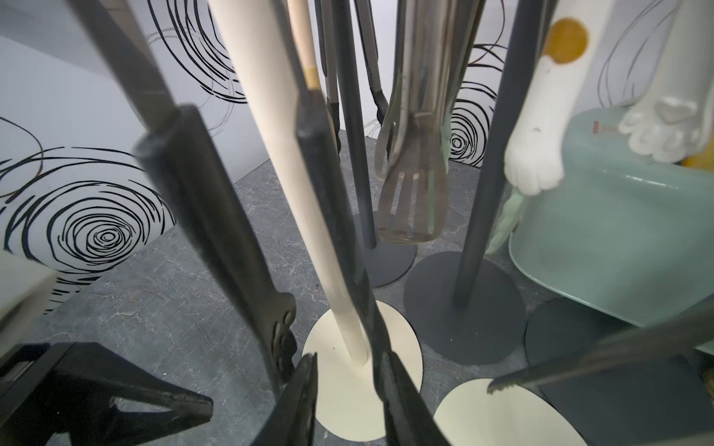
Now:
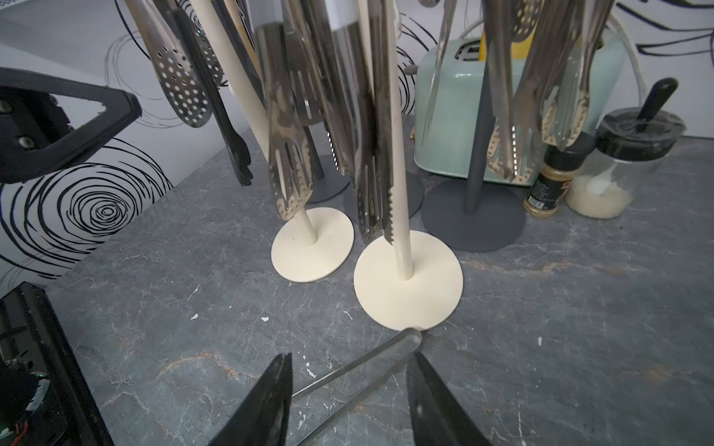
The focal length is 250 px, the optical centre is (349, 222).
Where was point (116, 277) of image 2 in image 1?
[99, 342]
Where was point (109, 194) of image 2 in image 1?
[113, 217]
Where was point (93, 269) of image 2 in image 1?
[75, 320]
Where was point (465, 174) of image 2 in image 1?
[603, 307]
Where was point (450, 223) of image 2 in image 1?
[579, 388]
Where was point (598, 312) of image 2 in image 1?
out of view
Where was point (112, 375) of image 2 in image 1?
out of view
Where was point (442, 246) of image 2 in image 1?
[573, 437]
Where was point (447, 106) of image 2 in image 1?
[613, 219]
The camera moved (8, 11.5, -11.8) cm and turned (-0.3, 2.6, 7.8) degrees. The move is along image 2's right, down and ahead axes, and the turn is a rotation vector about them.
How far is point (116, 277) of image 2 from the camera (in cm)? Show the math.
Same point in image 1: (99, 342)
Lens distortion: small
With the camera's turn undone = (99, 342) rotated by (0.3, -2.6, -7.8) degrees = (96, 381)
Parallax in y = 381 - 277 = 104 px
Pixels from centre = 381 - 222 = 159 px
Depth = (focal length · move down - pixels from centre · move ahead) / parallax = (250 · 11.5 - 159 · (-11.8)) / 104 = (2875 - (-1876.2)) / 104 = 4751.2 / 104 = 45.7 cm
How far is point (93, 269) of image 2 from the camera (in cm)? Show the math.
Same point in image 1: (75, 320)
Lens distortion: small
With the camera's turn undone = (75, 320) rotated by (0.3, -2.6, -7.8) degrees = (66, 362)
Parallax in y = 362 - 269 = 93 px
Pixels from centre = 362 - 222 = 140 px
Depth = (focal length · move down - pixels from centre · move ahead) / parallax = (250 · 11.5 - 140 · (-11.8)) / 93 = (2875 - (-1652)) / 93 = 4527 / 93 = 48.7 cm
